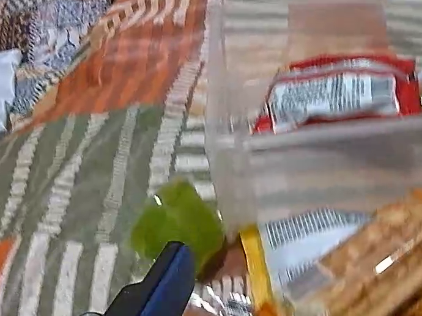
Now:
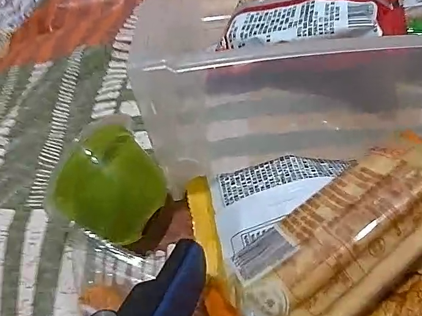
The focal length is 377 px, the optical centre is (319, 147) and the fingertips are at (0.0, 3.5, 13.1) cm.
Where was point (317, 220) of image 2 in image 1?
[348, 258]
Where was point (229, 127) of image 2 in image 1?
[274, 184]
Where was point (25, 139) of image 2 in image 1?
[90, 184]
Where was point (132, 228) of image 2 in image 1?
[195, 263]
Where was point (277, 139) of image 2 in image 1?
[315, 193]
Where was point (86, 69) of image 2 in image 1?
[141, 124]
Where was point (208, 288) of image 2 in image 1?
[260, 309]
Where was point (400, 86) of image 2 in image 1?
[415, 147]
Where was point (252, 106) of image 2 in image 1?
[293, 167]
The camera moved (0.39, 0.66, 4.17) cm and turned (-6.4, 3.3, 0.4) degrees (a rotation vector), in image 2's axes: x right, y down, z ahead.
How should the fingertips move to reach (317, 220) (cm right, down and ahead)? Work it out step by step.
In image 1: (348, 258)
Lens distortion: small
Without the rotation = (348, 258) rotated by (6.4, -3.3, -0.4) degrees = (326, 213)
Parallax in x = 326 − 317 = 9 px, too small to triangulate
Estimated depth ≈ 11.4 cm
Right of the camera = (x − centre x) × depth / focal length = (317 − 319) × 11.4 / 377 = -0.1 cm
Down from the camera = (y − centre y) × depth / focal length = (220 − 147) × 11.4 / 377 = 2.2 cm
Offset = (right, down, depth) − fingertips = (-0.1, 2.2, 11.4) − (0.0, 3.5, 13.1) = (-0.1, -1.3, -1.7) cm
Between the fingers? maybe
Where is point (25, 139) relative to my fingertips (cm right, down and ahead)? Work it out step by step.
In image 1: (90, 184)
Lens distortion: too large to triangulate
Estimated depth ≈ 17.1 cm
Right of the camera ≈ -17.2 cm
Down from the camera ≈ -0.5 cm
Offset = (right, down, depth) − fingertips = (-17.2, -0.5, 17.1) − (0.0, 3.5, 13.1) = (-17.2, -4.0, 4.0) cm
Between the fingers? no
